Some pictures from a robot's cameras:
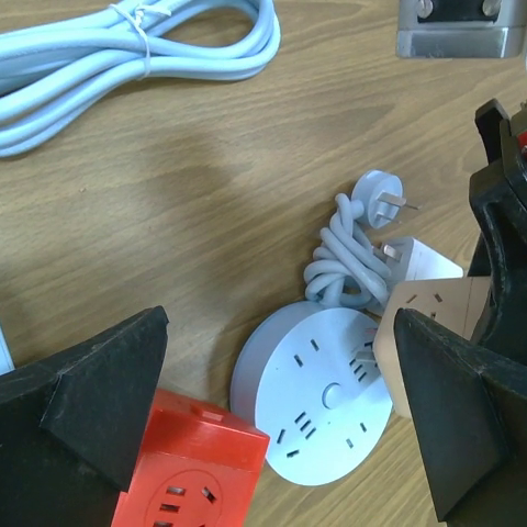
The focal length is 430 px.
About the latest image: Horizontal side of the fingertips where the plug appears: right
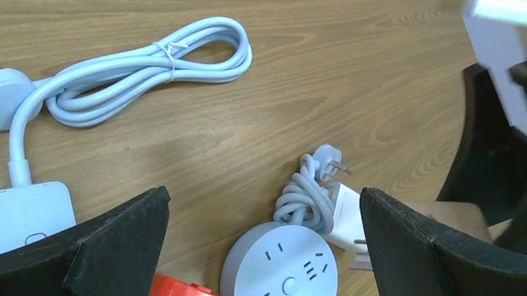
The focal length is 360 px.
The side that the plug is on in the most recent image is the left.
